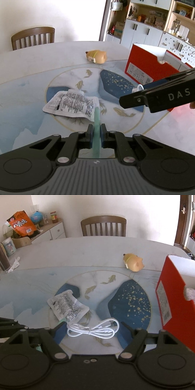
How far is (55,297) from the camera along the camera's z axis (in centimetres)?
25.1

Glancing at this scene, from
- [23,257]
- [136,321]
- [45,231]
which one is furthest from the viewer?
[45,231]

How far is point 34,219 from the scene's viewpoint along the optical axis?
32.82 inches

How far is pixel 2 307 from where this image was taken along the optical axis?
0.266 m

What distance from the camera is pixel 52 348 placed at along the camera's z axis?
60mm

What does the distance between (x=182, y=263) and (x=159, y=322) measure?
13.9 cm

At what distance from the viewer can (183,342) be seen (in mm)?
110

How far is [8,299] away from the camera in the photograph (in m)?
0.288

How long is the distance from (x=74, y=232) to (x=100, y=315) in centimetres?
114.9

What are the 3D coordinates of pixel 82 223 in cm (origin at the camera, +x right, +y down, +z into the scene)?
(-13.5, -62.7, 87.9)

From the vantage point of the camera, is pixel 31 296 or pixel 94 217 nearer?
pixel 31 296

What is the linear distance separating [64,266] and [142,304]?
0.898 feet

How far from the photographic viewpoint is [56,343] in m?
0.066

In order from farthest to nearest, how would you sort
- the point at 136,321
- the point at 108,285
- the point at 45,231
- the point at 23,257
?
the point at 45,231 > the point at 23,257 > the point at 108,285 > the point at 136,321

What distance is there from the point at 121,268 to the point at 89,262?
10.9cm

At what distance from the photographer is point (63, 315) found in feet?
0.713

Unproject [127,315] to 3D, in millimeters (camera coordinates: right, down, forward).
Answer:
(62, 46, 221)

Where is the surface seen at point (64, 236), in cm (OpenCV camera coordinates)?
(-35.3, -62.5, 109.1)

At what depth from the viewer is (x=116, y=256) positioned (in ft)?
1.232

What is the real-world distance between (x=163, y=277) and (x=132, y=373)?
0.717ft

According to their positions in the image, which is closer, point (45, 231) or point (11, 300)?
point (11, 300)

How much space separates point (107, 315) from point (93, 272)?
5.88 inches
